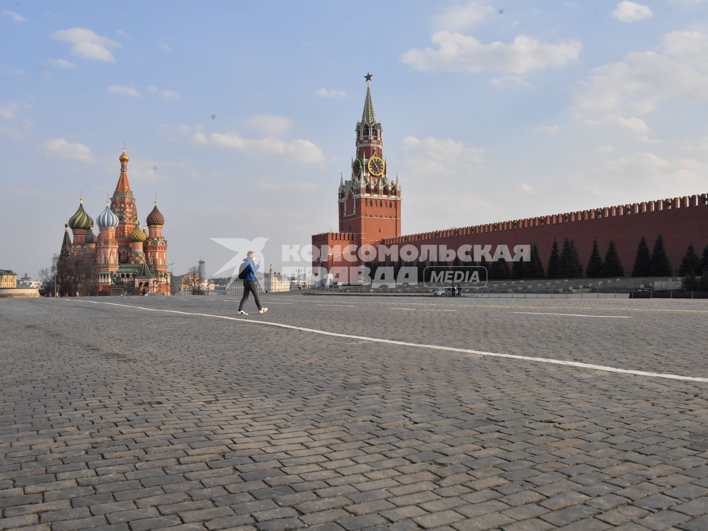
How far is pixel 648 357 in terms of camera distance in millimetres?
5733

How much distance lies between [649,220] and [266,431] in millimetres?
38587

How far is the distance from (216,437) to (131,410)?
3.25 ft

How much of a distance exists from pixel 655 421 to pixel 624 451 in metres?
0.67

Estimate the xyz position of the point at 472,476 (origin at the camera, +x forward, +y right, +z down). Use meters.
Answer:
(2.58, 0.52, 0.92)

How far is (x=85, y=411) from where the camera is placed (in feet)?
12.9

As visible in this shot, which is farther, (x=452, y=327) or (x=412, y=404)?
(x=452, y=327)

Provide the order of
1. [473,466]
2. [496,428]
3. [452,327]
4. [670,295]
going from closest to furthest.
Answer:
1. [473,466]
2. [496,428]
3. [452,327]
4. [670,295]

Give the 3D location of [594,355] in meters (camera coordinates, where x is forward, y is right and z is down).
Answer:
(5.99, 2.46, 0.92)

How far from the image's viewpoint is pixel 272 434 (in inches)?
131

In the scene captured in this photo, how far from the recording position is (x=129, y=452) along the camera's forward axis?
3.01 m

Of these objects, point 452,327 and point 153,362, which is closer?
point 153,362

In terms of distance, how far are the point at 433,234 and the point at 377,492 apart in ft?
194

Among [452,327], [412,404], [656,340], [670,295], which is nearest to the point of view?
[412,404]

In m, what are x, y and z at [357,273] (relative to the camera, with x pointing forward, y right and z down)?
(75.14, 0.50, 1.05)

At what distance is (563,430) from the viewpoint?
3.25 metres

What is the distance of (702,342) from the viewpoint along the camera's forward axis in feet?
22.0

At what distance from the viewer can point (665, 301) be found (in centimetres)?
2096

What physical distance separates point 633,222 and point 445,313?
2947 cm

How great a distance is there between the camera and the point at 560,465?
2.68 metres

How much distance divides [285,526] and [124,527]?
22.8 inches

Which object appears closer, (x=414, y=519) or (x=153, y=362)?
(x=414, y=519)

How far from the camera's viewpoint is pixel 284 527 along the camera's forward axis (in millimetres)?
2128
